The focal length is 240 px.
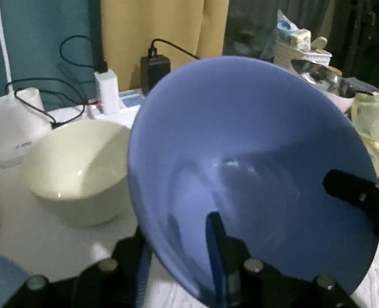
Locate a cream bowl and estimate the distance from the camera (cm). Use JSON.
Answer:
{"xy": [78, 170], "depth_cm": 26.3}

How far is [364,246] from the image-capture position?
0.111 metres

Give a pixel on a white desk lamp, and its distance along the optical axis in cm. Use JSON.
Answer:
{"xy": [12, 127], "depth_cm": 28.3}

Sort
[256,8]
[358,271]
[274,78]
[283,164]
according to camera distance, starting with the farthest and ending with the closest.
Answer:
[256,8] > [283,164] > [274,78] > [358,271]

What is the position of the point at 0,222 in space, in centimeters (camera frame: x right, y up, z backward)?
(-21.1, -7.5, -20.1)

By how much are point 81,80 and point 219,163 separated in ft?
1.033

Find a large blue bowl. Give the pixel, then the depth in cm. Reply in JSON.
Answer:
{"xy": [250, 165], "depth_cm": 20.2}

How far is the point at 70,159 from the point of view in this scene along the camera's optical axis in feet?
0.822

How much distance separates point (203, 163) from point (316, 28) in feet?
4.221

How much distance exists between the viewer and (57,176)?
0.240 m

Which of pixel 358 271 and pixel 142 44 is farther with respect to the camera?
pixel 142 44

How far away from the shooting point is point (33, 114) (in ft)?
0.991

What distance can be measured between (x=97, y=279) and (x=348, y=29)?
3.889 ft

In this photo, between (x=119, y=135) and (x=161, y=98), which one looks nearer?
(x=161, y=98)

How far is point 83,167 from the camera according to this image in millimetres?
265

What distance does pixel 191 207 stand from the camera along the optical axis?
170 mm

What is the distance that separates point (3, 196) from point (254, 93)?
0.300 m

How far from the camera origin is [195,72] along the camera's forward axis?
148mm

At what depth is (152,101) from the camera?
122 millimetres

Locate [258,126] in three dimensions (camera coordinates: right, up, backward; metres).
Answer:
(0.058, 0.023, -0.194)
